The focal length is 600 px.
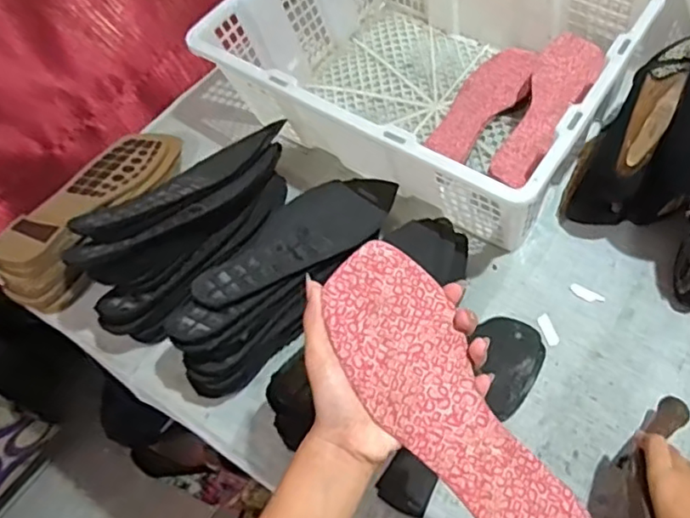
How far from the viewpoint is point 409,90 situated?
85.0cm

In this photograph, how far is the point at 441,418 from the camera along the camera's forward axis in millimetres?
401

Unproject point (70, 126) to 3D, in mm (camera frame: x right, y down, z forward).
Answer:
(-401, -205, 995)

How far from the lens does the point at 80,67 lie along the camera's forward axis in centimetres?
97.9

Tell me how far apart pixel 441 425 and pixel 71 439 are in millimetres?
1316

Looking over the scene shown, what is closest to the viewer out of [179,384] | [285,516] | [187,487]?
[285,516]

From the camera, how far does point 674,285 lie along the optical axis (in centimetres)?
59.8

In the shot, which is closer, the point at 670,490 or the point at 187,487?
the point at 670,490

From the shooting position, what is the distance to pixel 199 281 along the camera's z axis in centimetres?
65.5

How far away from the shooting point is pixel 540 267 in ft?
2.201

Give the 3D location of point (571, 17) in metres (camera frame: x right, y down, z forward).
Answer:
(0.293, -0.314, 0.724)

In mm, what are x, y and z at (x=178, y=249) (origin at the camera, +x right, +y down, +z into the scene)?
(-172, -13, 699)

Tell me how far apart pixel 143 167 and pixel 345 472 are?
22.52 inches

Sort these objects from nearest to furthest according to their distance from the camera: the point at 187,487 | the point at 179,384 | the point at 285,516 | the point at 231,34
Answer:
the point at 285,516 < the point at 179,384 < the point at 231,34 < the point at 187,487

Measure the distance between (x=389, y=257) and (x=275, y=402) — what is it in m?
0.222

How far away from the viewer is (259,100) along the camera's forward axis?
87.8 centimetres

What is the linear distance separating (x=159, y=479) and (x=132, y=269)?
3.067 feet

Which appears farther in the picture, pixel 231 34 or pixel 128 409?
pixel 128 409

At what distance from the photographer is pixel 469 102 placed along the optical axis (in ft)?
2.580

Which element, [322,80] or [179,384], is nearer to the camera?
[179,384]

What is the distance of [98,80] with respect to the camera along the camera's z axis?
0.986 metres

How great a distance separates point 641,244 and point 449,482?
1.331ft

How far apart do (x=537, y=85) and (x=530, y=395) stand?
36.8 cm
